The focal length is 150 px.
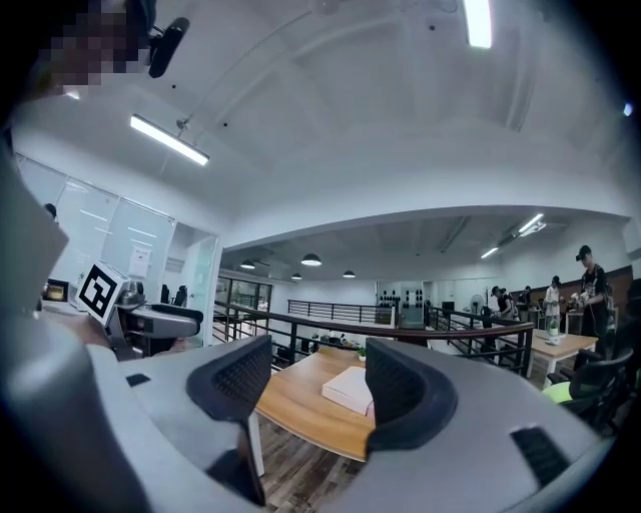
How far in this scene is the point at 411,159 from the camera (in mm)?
1424

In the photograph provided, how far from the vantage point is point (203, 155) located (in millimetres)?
1392

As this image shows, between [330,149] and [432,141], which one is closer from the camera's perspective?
[432,141]

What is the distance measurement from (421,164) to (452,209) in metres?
0.641

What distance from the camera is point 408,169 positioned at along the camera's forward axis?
142.4 centimetres

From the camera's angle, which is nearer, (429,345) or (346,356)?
(346,356)

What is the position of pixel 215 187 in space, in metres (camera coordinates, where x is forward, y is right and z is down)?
(2.629, -2.196, -1.585)

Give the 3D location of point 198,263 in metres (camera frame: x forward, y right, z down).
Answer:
(3.006, -2.852, -0.001)

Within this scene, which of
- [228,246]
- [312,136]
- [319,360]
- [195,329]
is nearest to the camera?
[195,329]

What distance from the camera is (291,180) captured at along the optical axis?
2343 mm

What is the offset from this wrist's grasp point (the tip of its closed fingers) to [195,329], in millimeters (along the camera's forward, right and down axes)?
(58, -164, 38)

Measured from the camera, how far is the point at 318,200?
1935mm

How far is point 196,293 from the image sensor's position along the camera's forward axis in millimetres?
2802

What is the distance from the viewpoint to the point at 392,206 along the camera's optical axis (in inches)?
56.45

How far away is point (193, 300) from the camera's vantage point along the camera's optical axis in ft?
9.321

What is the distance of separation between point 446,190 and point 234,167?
11.199 feet

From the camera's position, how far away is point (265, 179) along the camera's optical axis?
2773 millimetres

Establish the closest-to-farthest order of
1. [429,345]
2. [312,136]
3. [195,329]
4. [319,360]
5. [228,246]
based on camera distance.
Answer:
1. [195,329]
2. [319,360]
3. [312,136]
4. [228,246]
5. [429,345]

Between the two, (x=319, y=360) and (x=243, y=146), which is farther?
(x=243, y=146)

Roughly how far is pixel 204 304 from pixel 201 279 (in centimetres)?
59.5

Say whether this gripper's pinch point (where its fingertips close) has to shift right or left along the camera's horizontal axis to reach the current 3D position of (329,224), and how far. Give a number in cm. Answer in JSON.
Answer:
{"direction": "right", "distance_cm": 11.5}

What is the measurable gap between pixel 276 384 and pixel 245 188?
3605mm

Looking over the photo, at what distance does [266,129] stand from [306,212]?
1585 mm

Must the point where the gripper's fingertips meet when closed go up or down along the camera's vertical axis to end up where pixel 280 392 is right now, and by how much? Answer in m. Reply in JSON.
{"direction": "down", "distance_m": 0.604}

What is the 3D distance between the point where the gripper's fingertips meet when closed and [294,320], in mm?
1819

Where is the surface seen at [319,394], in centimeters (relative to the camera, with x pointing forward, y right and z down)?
(63.1, -0.1, 67.1)

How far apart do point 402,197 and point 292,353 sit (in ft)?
7.159
